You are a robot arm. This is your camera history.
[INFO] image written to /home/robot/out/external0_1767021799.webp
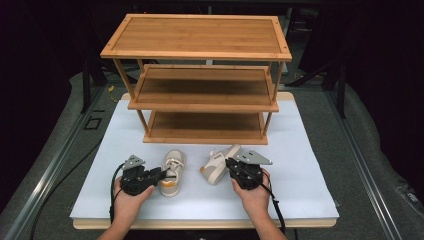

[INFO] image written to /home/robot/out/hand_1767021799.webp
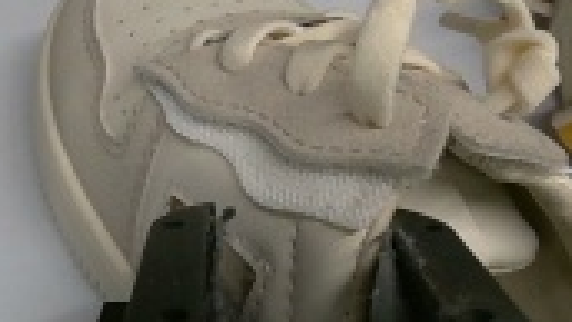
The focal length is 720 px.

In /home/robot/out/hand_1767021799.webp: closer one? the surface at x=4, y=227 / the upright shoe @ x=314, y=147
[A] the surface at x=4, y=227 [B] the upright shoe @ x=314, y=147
[B] the upright shoe @ x=314, y=147

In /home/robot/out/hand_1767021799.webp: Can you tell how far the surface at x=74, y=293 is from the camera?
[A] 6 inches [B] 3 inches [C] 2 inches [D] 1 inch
[A] 6 inches

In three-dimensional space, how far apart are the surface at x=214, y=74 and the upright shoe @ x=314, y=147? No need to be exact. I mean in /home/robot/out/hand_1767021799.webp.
1 inch

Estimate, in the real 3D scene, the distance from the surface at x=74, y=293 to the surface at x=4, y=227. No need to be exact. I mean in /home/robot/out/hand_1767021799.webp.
1 inch

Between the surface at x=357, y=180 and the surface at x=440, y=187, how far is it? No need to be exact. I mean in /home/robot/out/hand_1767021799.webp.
1 inch

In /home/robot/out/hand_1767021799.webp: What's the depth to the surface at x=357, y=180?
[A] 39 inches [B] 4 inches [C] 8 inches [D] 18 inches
[B] 4 inches

